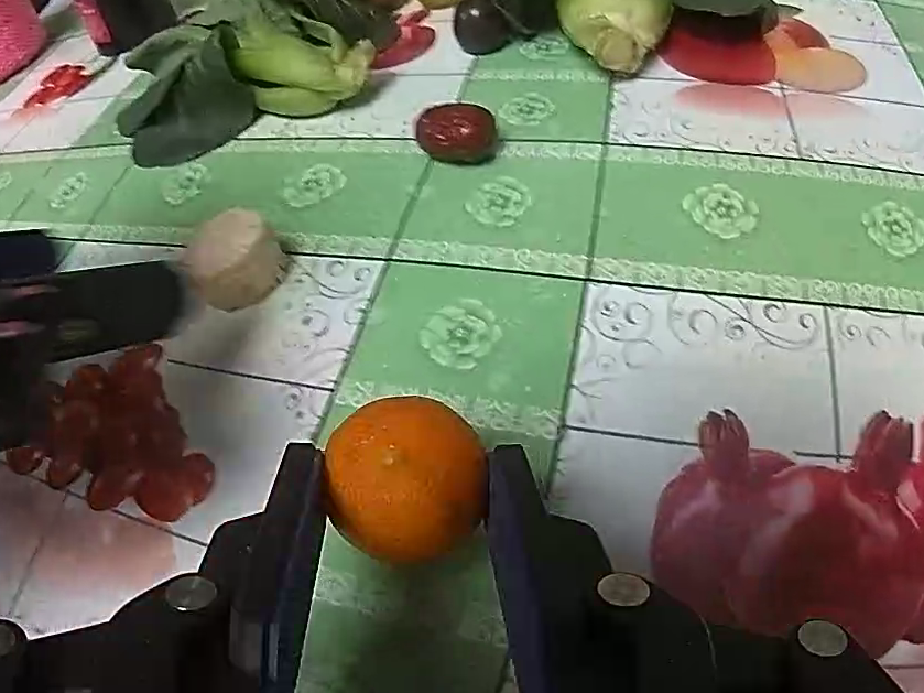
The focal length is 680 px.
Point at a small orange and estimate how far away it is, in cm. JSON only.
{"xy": [403, 463], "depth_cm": 10.9}
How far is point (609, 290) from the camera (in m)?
0.175
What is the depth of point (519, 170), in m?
0.214
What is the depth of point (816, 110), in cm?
20.6
